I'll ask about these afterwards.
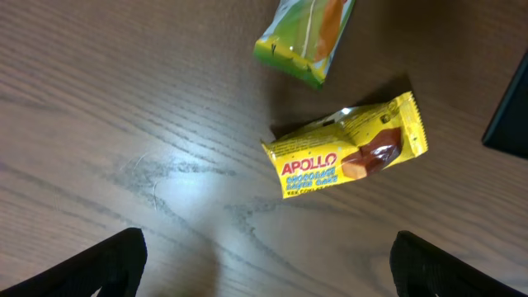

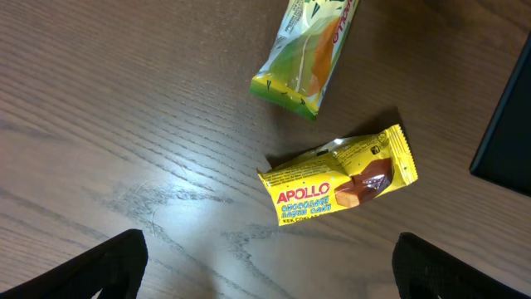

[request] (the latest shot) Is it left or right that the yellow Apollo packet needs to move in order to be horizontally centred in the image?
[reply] left
